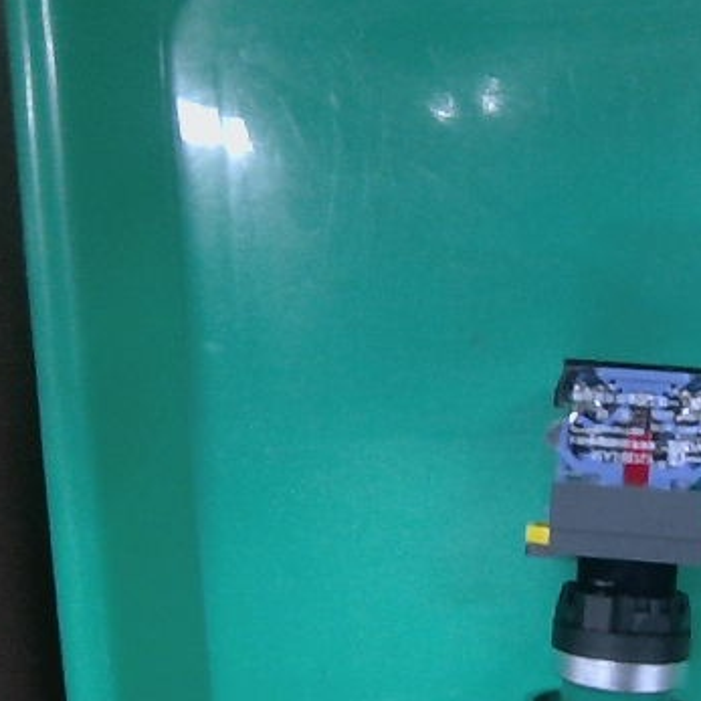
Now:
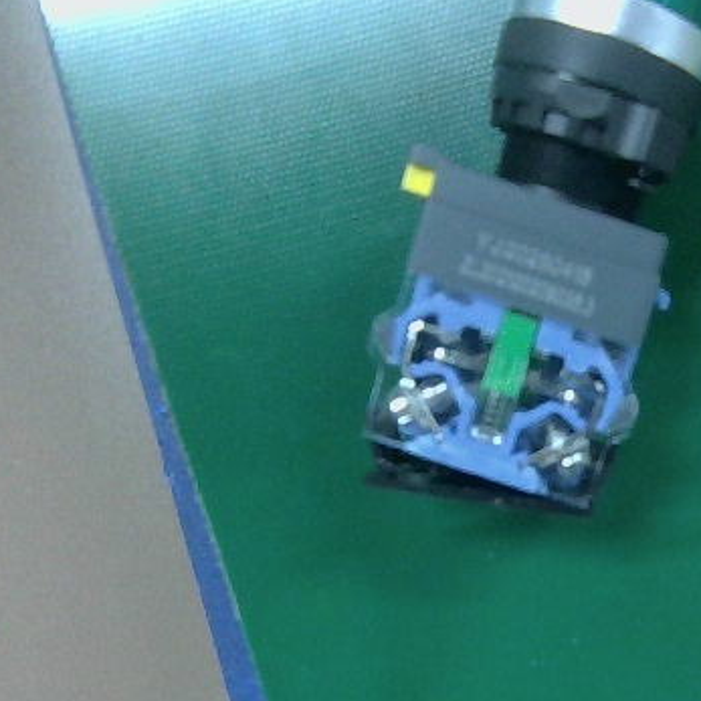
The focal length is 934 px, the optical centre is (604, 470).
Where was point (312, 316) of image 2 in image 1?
out of view
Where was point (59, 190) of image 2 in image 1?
out of view
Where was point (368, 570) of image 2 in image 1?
out of view
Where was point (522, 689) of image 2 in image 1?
out of view
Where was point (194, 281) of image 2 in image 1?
out of view
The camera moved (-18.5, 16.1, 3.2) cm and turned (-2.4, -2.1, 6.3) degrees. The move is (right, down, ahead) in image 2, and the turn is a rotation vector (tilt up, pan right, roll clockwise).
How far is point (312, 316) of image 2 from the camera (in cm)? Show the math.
Match in image 1: out of view, so can't triangulate
Depth by eye ≈ 15.0 cm
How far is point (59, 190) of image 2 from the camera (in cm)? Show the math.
Match in image 1: out of view, so can't triangulate
Depth by eye ≈ 22.1 cm
